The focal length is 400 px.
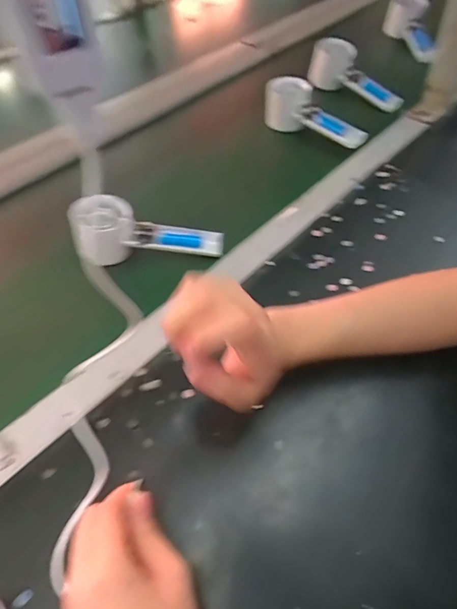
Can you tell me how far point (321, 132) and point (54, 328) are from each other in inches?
18.12

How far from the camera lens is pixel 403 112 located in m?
0.618

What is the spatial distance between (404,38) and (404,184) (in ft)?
1.423

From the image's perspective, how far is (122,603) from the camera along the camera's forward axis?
0.224 meters

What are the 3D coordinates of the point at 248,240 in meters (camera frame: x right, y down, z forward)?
(0.024, -0.075, 0.471)

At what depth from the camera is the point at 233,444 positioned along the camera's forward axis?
1.109 feet

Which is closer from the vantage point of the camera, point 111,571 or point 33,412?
point 111,571

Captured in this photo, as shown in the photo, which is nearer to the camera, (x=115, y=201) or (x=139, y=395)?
(x=139, y=395)

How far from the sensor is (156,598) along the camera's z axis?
0.747 ft

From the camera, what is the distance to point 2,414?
0.518 m

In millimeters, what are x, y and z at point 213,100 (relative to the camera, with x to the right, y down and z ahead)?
(-25, -344, 679)

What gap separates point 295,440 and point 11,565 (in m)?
0.228

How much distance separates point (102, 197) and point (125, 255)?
2.63 inches

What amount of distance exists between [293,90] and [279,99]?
3.4 centimetres

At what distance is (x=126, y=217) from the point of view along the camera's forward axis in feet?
1.424

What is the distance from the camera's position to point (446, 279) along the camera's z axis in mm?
342

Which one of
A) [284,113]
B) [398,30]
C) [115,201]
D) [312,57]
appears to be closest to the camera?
[115,201]

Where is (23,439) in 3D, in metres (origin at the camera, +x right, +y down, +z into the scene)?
(-0.169, 0.112, 0.333)

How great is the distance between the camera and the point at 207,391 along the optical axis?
246 millimetres

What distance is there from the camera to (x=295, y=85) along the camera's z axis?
0.589 metres

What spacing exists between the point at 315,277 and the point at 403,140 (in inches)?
16.43

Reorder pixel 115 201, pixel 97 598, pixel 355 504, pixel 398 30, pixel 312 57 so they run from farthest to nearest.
pixel 398 30 → pixel 312 57 → pixel 115 201 → pixel 355 504 → pixel 97 598

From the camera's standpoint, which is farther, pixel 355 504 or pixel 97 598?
pixel 355 504
